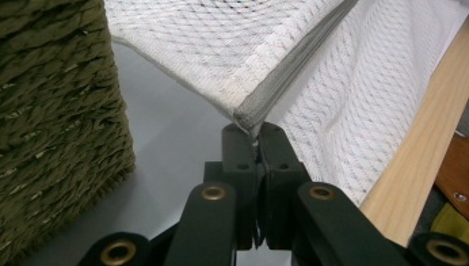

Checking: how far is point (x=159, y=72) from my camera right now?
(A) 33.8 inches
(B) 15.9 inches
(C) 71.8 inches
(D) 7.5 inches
(D)
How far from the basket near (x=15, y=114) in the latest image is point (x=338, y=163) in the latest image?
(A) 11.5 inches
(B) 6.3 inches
(B)
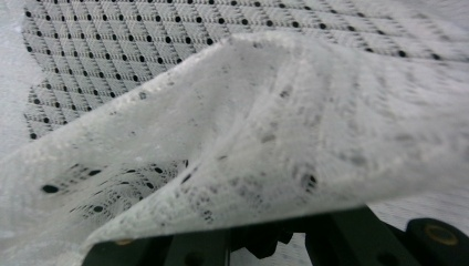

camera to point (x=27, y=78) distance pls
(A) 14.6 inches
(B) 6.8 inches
(B)
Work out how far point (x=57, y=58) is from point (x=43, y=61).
0.4 inches
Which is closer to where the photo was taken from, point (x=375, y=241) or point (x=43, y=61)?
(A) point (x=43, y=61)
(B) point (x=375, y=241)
(B)
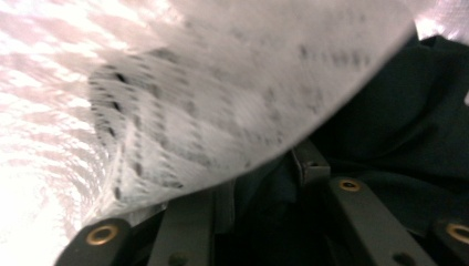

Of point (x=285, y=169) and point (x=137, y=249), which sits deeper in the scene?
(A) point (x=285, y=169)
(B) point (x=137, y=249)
(A)
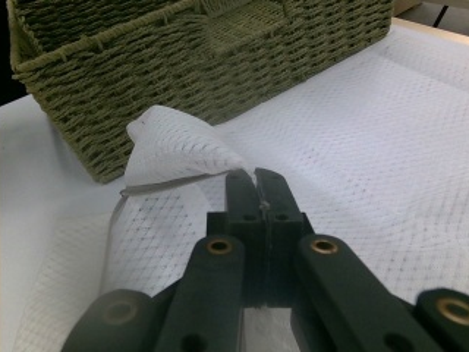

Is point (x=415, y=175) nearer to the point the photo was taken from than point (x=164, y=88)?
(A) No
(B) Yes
(B)
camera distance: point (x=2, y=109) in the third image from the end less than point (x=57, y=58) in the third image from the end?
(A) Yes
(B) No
(A)
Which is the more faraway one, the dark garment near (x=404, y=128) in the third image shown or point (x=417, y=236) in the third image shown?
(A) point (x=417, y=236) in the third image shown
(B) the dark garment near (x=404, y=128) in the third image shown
(B)
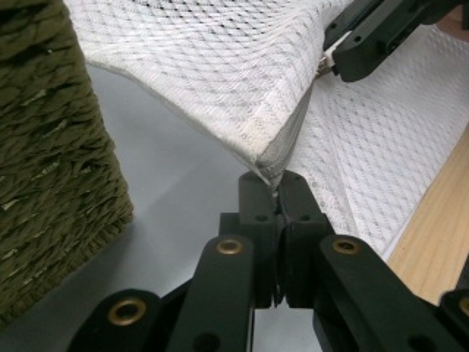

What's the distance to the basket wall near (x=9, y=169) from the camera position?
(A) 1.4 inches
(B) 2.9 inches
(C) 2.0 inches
(B)
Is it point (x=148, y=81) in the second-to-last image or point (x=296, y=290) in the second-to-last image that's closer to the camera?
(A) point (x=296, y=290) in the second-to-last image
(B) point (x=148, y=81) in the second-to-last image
(A)
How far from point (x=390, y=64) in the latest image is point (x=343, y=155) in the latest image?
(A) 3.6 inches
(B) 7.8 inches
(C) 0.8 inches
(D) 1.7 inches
(A)
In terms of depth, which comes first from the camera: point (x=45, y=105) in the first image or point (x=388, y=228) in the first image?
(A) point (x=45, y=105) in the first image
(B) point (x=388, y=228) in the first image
(A)
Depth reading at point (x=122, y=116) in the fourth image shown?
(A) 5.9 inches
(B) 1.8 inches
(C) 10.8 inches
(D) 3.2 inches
(C)
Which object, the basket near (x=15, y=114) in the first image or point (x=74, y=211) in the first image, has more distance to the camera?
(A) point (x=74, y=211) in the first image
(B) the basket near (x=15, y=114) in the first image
(A)
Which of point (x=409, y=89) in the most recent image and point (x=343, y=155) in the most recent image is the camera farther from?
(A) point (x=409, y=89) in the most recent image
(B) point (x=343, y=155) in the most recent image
(A)
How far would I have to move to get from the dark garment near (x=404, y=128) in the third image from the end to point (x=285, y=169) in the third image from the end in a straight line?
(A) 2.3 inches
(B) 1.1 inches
(A)
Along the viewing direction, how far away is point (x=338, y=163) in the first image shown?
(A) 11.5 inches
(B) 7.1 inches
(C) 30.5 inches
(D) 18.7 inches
(B)
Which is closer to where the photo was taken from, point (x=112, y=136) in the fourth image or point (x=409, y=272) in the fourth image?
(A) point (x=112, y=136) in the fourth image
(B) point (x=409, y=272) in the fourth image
(B)
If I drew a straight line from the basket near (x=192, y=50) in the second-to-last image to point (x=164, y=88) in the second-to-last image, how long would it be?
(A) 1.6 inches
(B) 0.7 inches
(A)
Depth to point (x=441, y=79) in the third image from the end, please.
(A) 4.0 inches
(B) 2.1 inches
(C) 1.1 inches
(A)
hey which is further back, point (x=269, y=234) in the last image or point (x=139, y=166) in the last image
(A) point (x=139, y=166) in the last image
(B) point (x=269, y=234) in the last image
(A)
